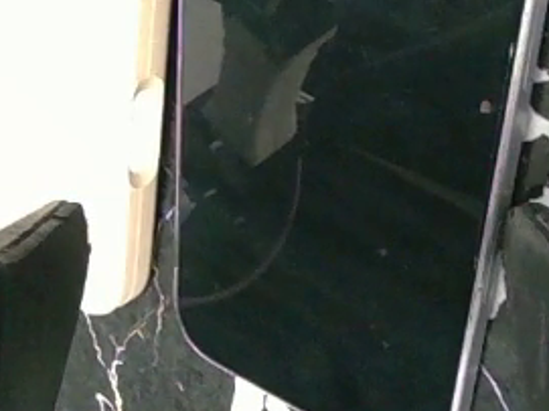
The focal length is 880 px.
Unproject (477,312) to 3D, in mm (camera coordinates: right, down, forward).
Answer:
(36, 19, 157)

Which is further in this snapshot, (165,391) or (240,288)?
(165,391)

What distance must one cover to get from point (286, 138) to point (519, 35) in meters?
0.053

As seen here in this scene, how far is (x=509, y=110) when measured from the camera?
13.9 centimetres

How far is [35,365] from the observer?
0.130 meters

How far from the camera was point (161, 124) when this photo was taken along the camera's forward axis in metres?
0.194

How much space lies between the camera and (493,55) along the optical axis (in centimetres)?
13.8

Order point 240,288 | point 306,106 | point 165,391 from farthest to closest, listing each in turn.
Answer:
point 165,391 > point 240,288 > point 306,106

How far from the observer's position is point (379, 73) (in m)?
0.152

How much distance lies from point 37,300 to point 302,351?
7.4cm

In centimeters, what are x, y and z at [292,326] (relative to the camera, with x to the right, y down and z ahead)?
(0.4, 2.5, 18.8)

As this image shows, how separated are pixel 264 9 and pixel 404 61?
0.031 metres

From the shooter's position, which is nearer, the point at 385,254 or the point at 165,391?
the point at 385,254

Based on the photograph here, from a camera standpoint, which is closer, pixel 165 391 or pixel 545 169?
pixel 545 169

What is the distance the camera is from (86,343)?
0.800 ft

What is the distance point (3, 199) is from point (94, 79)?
5.2cm

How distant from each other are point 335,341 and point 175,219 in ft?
0.154

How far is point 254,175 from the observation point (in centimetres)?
17.9

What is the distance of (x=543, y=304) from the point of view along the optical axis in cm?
12.2

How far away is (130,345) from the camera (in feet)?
0.760

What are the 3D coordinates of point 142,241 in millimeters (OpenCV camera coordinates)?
(-30, 8, 206)

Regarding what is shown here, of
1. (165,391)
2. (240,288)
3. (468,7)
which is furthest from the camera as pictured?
(165,391)

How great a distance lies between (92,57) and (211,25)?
37 mm
